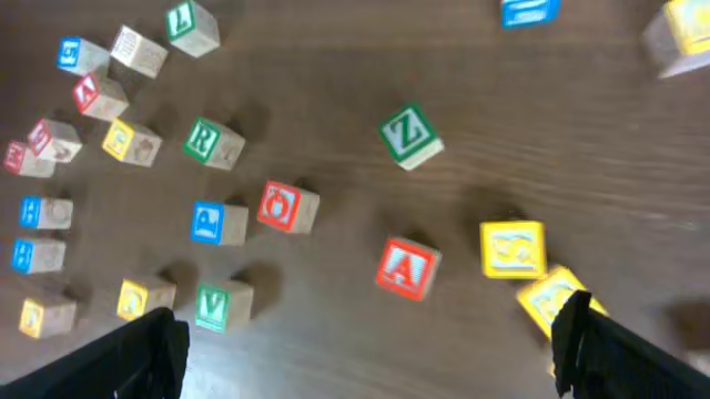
Quick one: in the hand's frame, is the cube at pixel (193, 32) up or down from the tool line, and how far? Answer: The cube at pixel (193, 32) is 7.3 centimetres up.
In order to align with the cube at pixel (193, 32), should the arm translate left or right? Answer: Left, judging by the image.
Q: lateral offset of the blue-topped block at pixel (33, 201) from the end effector's fingertips. Answer: Roughly 31.8 centimetres left.
Say the depth of the blue-topped block at pixel (33, 201). Answer: 35.5 centimetres.
